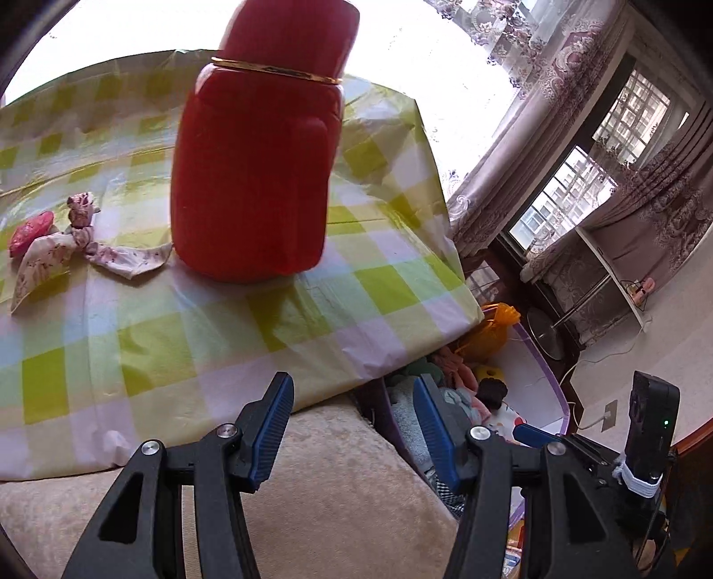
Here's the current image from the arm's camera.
### Along the viewing direction, how far away is pixel x=226, y=434?
1: 13.9 centimetres
2: 26.6 centimetres
3: 7.2 centimetres
3

### Pixel x=142, y=195 is how far from the camera?
1: 16.3 centimetres
2: 23.4 centimetres
2

### camera to pixel x=345, y=89 distance pls
1: 20.3 centimetres
2: 39.3 centimetres
3: 5.4 centimetres
4: 10.5 centimetres
2

### How far into the scene is pixel x=157, y=361, counting from the camera?
1: 15.4 centimetres
2: 22.8 centimetres
1

### Work out how far pixel x=366, y=262 is from the camera's viewpoint.
1: 29.6 centimetres
2: 103.4 centimetres
3: 15.9 centimetres
4: 55.4 centimetres
1

### ok so pixel x=206, y=383 and pixel x=389, y=495, which one is further away from the camera in this shot
1: pixel x=206, y=383
2: pixel x=389, y=495
1

### distance pixel x=157, y=361 and pixel x=345, y=89
1: 207.7 centimetres
2: 51.8 centimetres
3: 103.7 centimetres
2

### Give the 3D distance separating pixel x=366, y=262 and pixel x=226, y=434.
1: 24.7 centimetres
2: 138.9 centimetres
3: 43.9 centimetres
4: 78.1 centimetres
1

